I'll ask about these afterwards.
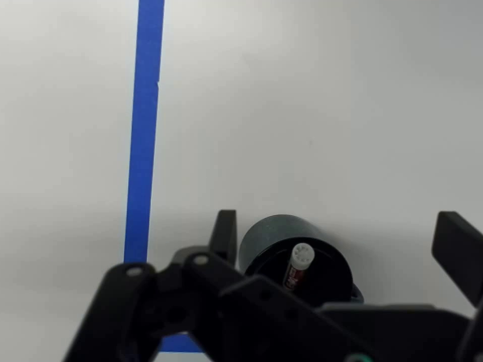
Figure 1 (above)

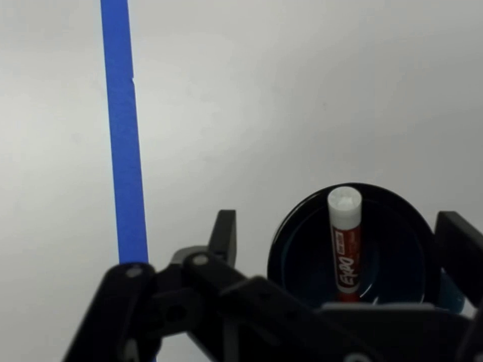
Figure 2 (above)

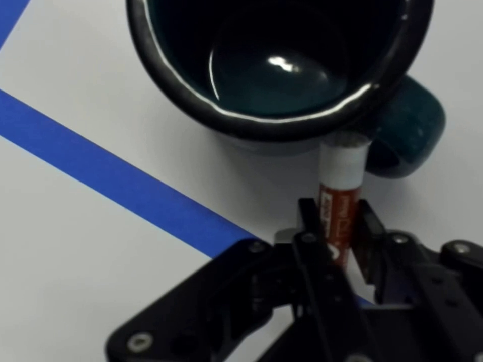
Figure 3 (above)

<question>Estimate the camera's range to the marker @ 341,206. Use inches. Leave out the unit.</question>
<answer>6.0</answer>
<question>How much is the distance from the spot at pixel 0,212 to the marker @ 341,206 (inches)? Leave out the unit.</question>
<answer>8.0</answer>
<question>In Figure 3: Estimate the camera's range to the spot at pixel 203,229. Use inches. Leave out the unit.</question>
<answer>8.6</answer>
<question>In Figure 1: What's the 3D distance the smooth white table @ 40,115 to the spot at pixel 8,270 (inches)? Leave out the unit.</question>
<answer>6.6</answer>
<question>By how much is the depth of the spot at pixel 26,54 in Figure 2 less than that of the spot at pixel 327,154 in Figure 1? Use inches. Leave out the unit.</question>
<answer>2.5</answer>
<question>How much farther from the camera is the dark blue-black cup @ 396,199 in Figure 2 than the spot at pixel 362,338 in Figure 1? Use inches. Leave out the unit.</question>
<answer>5.3</answer>
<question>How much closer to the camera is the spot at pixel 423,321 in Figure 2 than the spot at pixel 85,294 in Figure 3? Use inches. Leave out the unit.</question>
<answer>5.4</answer>
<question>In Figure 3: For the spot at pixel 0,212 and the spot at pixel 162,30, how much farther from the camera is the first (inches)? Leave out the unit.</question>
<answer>3.9</answer>
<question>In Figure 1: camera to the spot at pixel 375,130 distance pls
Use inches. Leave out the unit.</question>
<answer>15.4</answer>
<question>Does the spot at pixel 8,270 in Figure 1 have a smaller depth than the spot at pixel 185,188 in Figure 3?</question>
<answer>No</answer>
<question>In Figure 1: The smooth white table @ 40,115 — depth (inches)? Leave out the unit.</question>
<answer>14.6</answer>
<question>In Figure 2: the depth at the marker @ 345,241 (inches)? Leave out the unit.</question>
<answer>8.6</answer>
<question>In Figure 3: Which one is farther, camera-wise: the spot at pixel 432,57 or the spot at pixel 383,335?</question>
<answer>spot at pixel 432,57</answer>
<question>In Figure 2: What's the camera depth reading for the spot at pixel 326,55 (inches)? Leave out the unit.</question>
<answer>12.6</answer>
